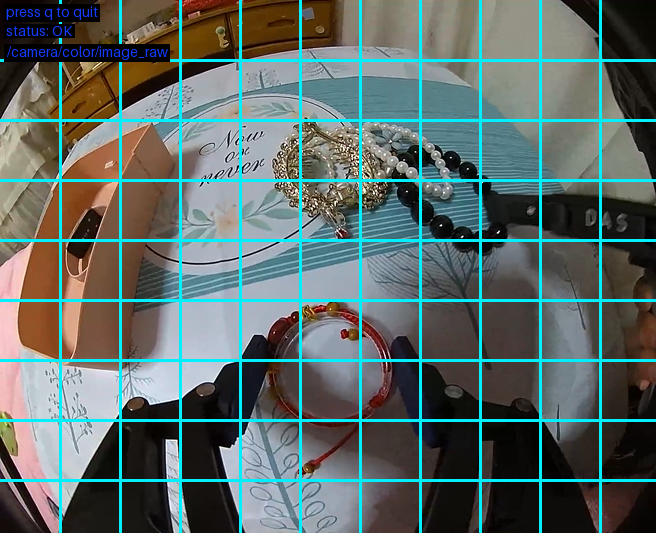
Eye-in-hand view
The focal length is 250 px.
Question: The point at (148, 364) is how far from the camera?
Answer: Roughly 120 mm from the viewpoint.

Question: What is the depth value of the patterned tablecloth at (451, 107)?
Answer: Around 213 mm.

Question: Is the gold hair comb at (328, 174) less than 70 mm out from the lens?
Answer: No

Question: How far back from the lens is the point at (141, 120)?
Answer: Approximately 217 mm.

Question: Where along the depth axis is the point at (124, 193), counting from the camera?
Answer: 119 mm.

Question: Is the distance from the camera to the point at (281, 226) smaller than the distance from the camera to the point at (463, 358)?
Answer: No

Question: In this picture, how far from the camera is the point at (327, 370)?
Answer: Looks like 123 mm.

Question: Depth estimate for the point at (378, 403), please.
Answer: Looks like 112 mm.

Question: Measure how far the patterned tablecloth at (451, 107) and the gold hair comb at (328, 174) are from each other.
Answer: 192 mm

